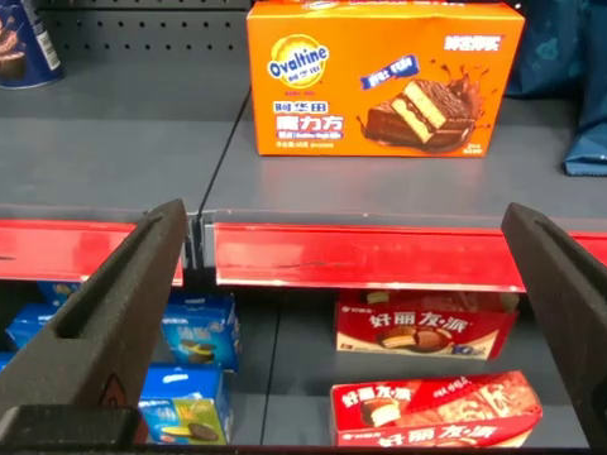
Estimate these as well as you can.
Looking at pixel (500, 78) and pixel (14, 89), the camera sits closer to pixel (500, 78).
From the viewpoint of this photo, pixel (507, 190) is 29 centimeters away.
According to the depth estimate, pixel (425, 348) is 63 centimeters from the camera.
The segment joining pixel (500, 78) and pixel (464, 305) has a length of 37 centimeters.
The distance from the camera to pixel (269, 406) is 59 centimeters.
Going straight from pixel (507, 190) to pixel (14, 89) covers 48 centimeters.
